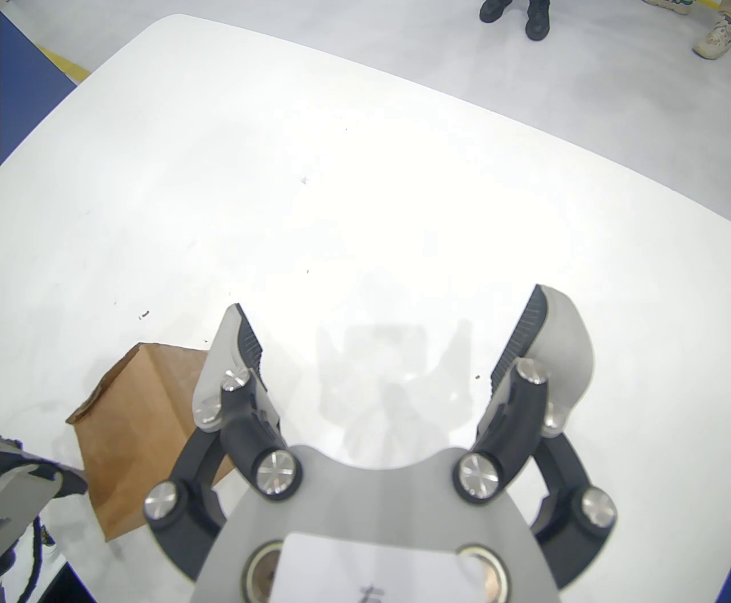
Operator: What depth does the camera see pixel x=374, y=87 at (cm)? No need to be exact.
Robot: 33
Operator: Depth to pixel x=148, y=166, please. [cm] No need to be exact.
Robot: 33
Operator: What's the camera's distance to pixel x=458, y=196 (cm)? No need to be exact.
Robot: 27
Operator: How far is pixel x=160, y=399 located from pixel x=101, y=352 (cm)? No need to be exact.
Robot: 18
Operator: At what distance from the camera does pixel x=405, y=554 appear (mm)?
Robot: 47
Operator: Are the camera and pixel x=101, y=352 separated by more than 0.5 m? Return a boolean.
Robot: false
